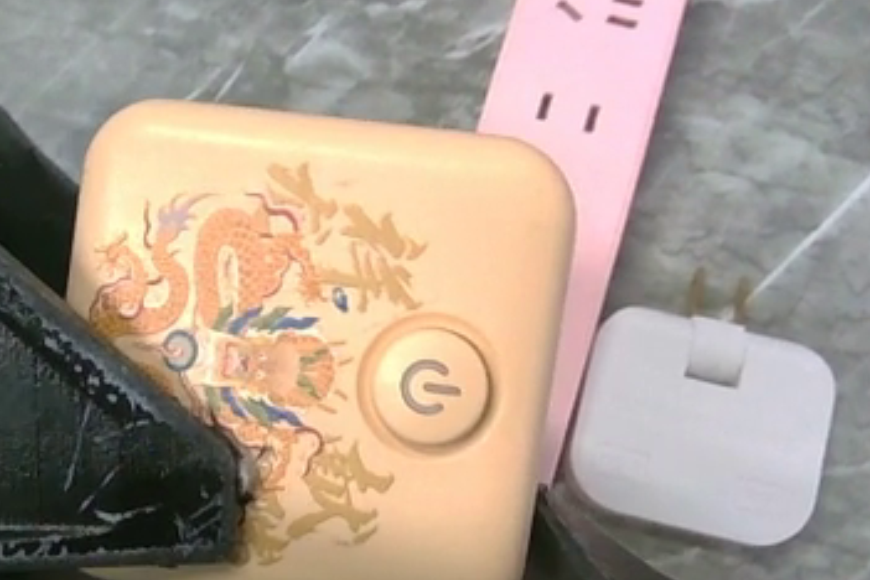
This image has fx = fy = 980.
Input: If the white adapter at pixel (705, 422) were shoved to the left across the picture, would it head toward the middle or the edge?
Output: the middle
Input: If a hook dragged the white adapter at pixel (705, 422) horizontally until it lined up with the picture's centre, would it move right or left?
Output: left
